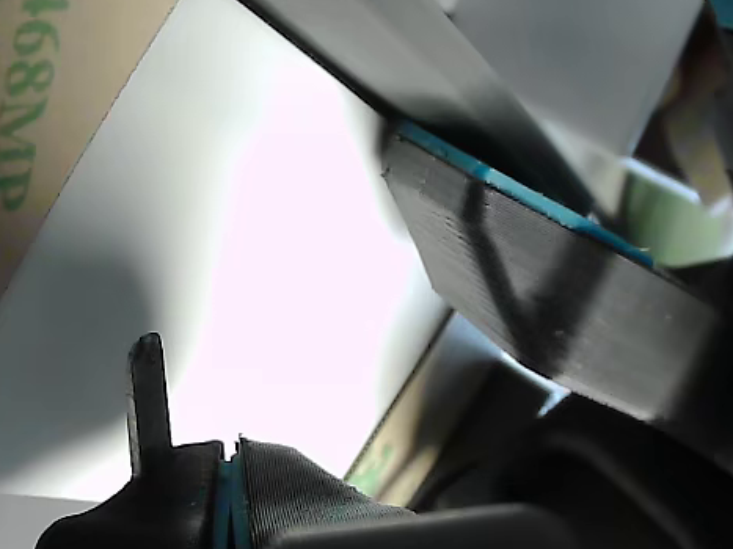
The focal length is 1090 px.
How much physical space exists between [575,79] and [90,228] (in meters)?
0.221

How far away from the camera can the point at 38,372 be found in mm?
115

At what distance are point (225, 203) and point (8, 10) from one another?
0.146ft

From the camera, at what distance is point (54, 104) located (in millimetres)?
97

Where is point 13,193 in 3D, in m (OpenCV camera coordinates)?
(-0.034, -0.008, 0.099)

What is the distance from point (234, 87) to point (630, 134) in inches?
7.91

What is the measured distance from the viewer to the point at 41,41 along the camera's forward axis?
0.092 m

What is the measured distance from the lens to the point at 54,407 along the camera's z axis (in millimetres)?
121

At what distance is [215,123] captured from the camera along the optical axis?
11.8 centimetres

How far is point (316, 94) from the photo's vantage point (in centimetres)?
13.0

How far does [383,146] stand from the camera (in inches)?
5.81

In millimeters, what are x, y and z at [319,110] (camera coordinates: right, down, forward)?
(-6, -20, 132)

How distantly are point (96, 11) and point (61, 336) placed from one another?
3.8 centimetres

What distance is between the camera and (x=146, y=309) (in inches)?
4.93

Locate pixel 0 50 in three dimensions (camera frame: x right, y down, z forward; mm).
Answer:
(-32, -20, 89)

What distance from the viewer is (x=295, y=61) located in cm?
12.4

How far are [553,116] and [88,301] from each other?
218 mm

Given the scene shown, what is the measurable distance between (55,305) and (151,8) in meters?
0.034
